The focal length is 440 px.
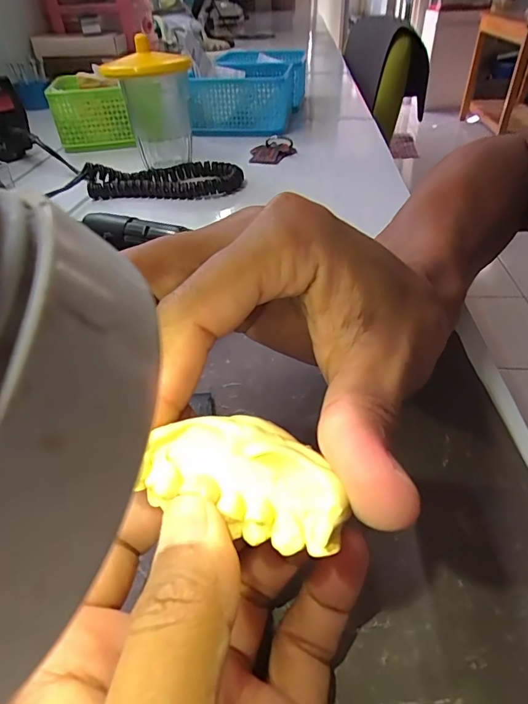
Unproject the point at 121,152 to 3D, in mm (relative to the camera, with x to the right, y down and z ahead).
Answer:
(-175, -245, 543)

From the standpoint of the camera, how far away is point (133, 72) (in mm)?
380

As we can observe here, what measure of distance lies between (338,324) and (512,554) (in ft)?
0.330

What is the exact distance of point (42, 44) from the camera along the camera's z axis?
2.612 ft

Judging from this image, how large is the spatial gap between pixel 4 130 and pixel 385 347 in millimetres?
540

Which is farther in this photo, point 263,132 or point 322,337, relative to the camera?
point 263,132

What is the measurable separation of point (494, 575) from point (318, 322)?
10.2 centimetres

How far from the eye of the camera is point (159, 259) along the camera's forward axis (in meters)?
0.131

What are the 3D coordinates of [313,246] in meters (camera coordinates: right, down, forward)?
(0.014, -0.030, 0.125)

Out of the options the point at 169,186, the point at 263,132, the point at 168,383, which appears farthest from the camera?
the point at 263,132

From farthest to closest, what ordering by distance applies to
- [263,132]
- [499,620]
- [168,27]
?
[168,27], [263,132], [499,620]

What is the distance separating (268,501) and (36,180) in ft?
1.640

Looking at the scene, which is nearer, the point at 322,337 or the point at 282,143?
the point at 322,337

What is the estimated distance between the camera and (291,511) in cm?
9.9

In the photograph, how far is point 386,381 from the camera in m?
0.118

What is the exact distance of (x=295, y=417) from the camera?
198 millimetres

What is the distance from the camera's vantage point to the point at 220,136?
56.4 centimetres

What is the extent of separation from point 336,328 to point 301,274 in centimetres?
2.0

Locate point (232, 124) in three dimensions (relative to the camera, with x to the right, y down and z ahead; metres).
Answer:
(-0.039, -0.289, 0.558)

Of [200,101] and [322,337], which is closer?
[322,337]

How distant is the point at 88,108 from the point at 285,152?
23.5cm

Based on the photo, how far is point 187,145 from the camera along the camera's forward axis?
0.459 meters

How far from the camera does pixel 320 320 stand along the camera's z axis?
133 mm
